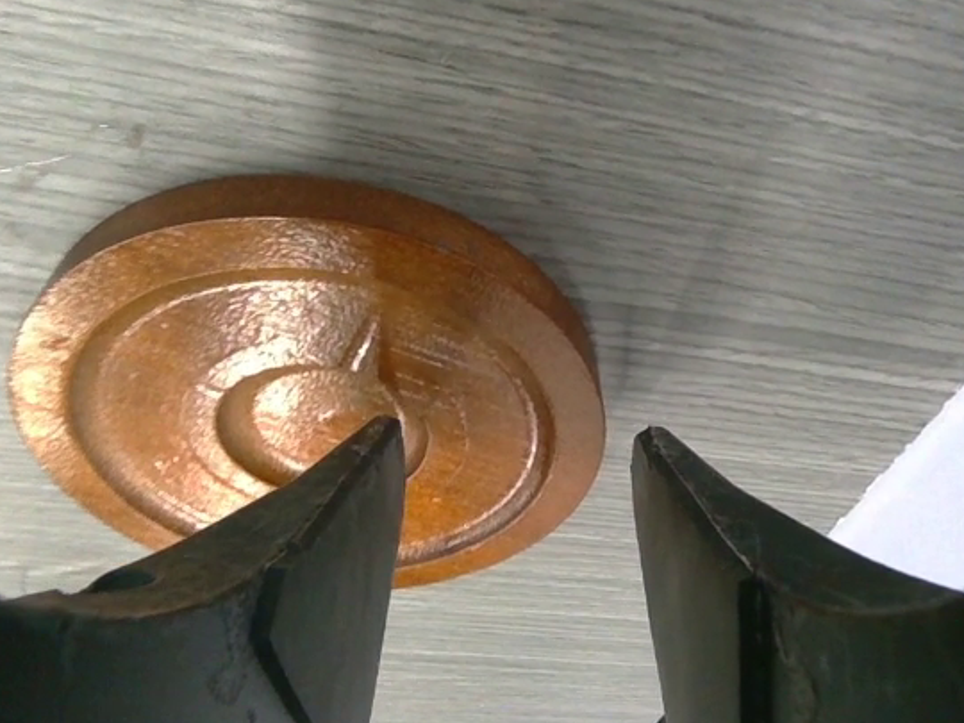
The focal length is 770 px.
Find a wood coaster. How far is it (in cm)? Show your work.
Pixel: (275, 307)
Edges: (19, 329), (602, 418)
Apparent size = sqrt((602 - 19)^2 + (418 - 329)^2) = 590 px
Actual size ≈ 10.4 cm
Depth = focal length * actual size / apparent size = 770 * 10.4 / 590 = 13.6 cm
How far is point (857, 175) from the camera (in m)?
0.12
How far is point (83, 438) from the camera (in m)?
0.15
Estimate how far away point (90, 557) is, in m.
0.19
